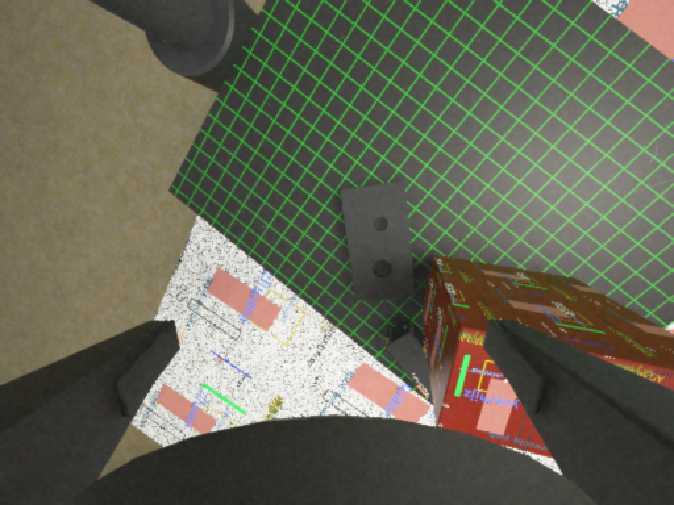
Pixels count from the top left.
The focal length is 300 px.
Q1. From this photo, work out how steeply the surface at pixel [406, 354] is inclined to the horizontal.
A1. 0°.

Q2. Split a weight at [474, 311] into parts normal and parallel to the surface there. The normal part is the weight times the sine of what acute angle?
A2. 0°.

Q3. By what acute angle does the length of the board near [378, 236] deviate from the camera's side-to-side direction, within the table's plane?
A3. 82°.

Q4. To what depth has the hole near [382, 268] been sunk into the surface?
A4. 0.8 centimeters.

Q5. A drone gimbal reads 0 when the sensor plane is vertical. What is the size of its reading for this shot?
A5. 72°.

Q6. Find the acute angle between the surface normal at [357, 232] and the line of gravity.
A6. 0°.

